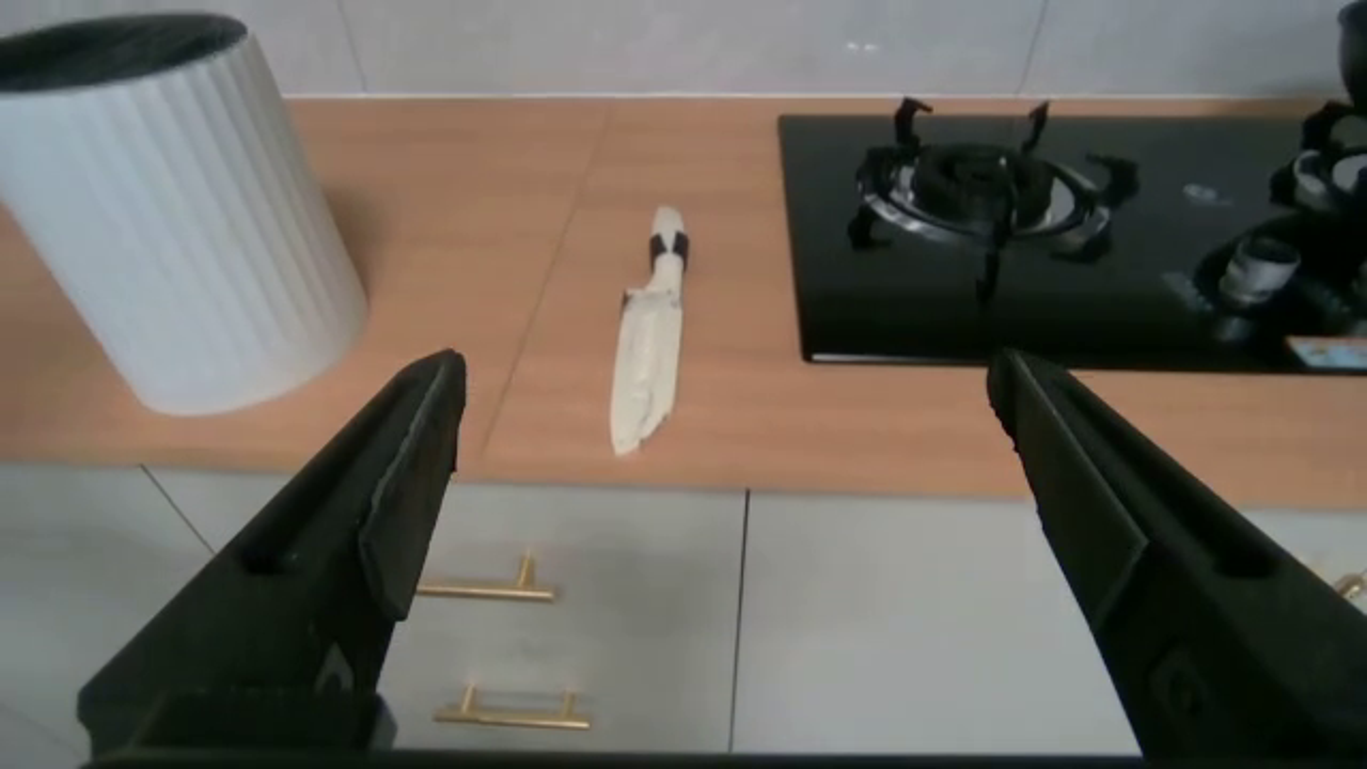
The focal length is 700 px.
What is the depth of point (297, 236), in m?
0.432
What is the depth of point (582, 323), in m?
0.476
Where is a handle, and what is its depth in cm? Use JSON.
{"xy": [524, 590], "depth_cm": 47.9}
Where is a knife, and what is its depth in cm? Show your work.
Position in the image: (652, 306)
Edge pixels: (620, 328), (679, 334)
Apparent size = sqrt((679 - 620)**2 + (334 - 328)**2) = 59 px
Physical size ~ 3.9 cm
Depth = focal length * physical size / apparent size = 700 * 3.9 / 59 = 46.3 cm
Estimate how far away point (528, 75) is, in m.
0.837
